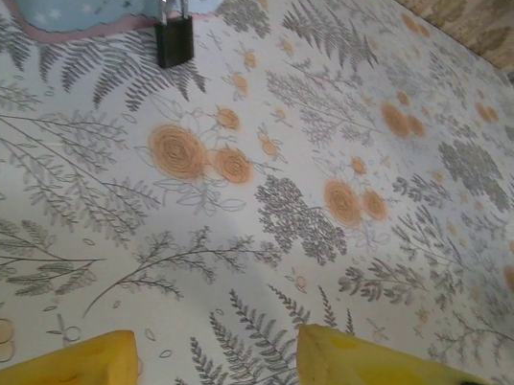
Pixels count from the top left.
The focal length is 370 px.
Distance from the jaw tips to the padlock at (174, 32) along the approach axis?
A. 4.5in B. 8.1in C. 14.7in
B. 8.1in
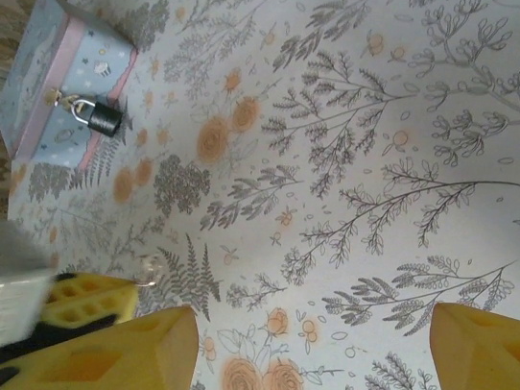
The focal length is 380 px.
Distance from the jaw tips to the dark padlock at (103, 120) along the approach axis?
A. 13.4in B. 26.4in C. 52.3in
A. 13.4in
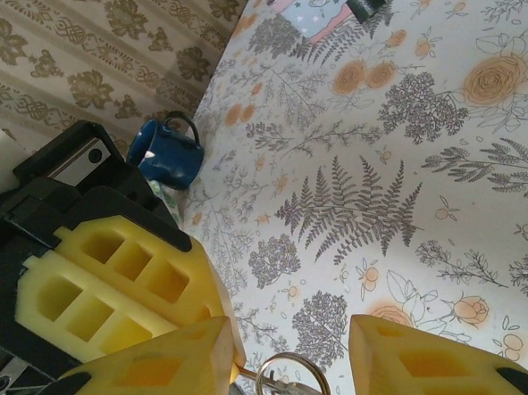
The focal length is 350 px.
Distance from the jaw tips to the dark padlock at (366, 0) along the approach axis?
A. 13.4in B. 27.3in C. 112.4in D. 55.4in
A. 13.4in
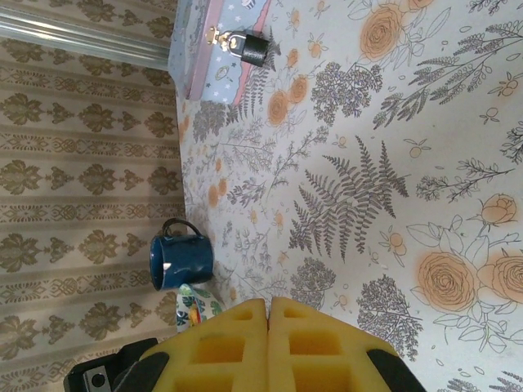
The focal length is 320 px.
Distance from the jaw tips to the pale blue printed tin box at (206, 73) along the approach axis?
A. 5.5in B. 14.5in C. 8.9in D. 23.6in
B. 14.5in
